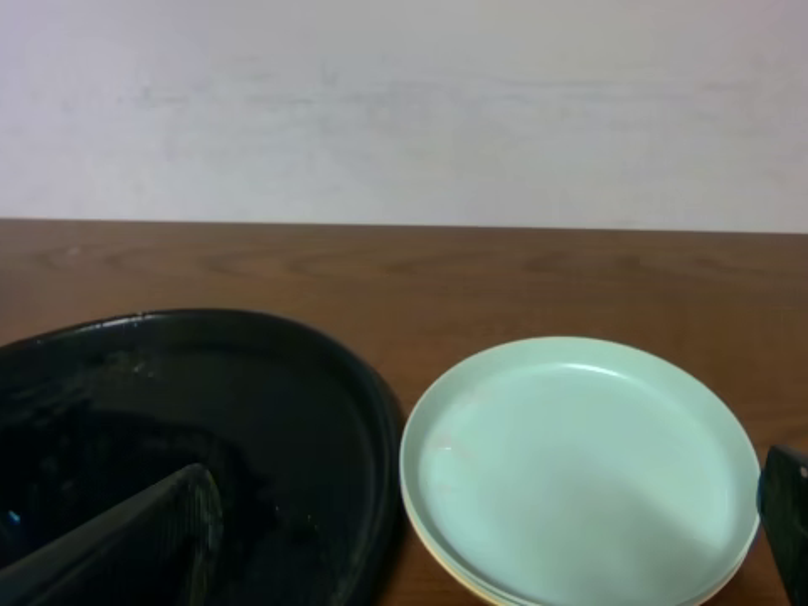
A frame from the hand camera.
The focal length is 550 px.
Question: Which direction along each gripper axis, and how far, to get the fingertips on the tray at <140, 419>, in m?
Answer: left by 0.217m, then down by 0.145m, then forward by 0.214m

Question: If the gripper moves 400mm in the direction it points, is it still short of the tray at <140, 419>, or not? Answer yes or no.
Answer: no

